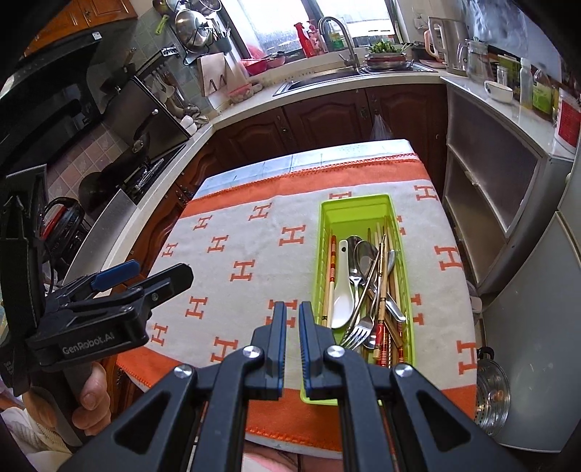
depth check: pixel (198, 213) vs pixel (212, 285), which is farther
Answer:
Pixel (198, 213) is more distant.
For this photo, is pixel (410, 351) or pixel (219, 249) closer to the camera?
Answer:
Pixel (410, 351) is closer.
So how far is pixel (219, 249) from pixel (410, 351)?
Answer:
39.6 centimeters
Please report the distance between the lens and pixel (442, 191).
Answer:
About 100.0 centimeters.
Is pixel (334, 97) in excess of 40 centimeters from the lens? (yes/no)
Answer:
Yes.
